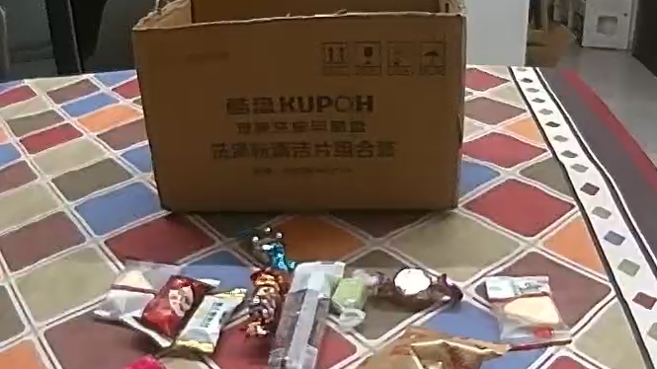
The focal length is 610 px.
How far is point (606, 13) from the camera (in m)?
3.345
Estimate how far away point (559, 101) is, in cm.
67.1
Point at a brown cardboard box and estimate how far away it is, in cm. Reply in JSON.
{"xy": [293, 99], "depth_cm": 40.8}
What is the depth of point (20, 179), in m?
0.529
